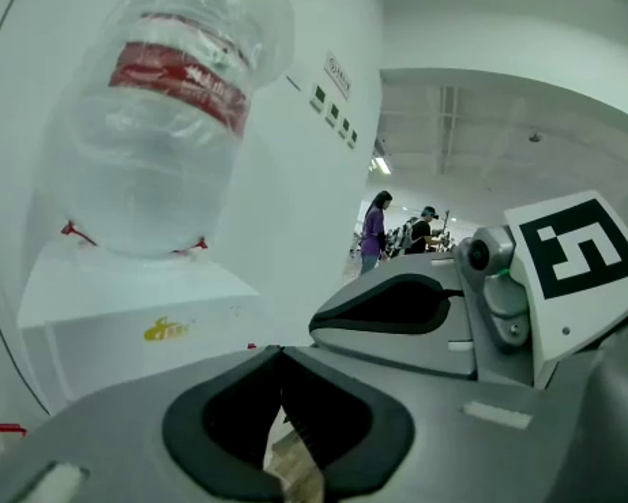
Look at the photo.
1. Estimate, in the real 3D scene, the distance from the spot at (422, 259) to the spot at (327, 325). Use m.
0.085m.
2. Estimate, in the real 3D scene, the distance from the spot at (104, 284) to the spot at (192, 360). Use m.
0.145m.
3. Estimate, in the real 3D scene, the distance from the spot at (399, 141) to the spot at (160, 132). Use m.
5.524m.
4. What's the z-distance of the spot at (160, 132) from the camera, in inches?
5.9in.
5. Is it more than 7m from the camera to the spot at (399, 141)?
No.
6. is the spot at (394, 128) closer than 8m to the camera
Yes.
